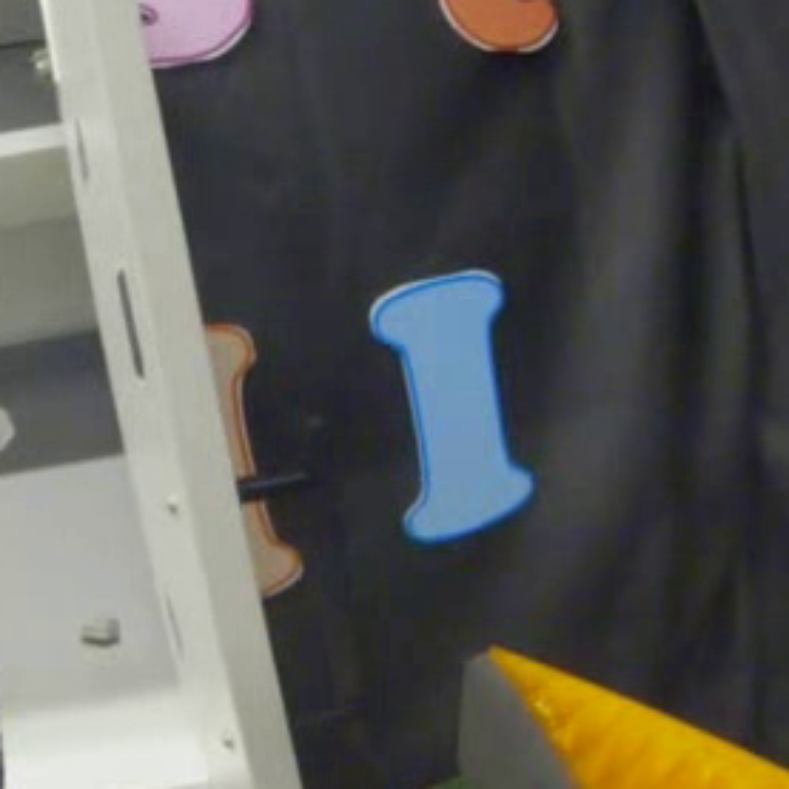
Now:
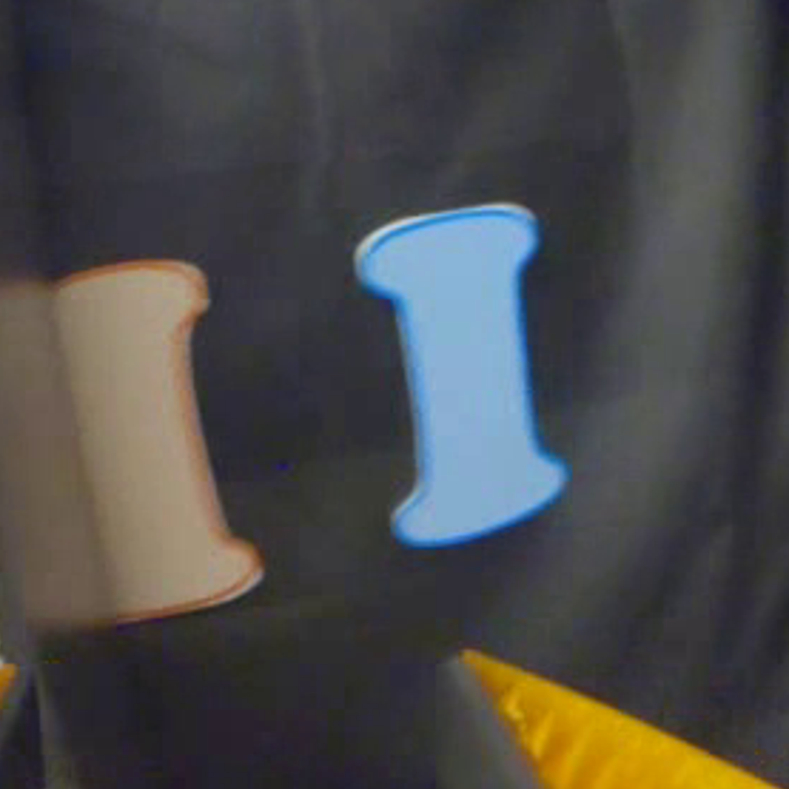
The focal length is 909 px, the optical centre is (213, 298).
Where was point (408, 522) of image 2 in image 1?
[414, 523]
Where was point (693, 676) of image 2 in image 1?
[650, 644]
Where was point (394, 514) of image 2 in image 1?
[403, 517]
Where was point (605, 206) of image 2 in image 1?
[557, 267]
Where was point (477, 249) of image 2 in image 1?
[458, 306]
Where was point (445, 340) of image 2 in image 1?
[437, 378]
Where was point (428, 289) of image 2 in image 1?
[422, 339]
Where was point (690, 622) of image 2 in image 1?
[644, 598]
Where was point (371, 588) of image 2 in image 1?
[387, 578]
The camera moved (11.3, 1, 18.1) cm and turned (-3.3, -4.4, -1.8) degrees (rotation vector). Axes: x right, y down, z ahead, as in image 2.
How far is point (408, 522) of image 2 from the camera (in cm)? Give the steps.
In image 1: (414, 523)
Lens distortion: too large to triangulate
Estimated depth ~ 73.1 cm
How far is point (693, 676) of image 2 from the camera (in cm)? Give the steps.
In image 1: (650, 644)
Lens distortion: too large to triangulate
Estimated depth ~ 77.3 cm
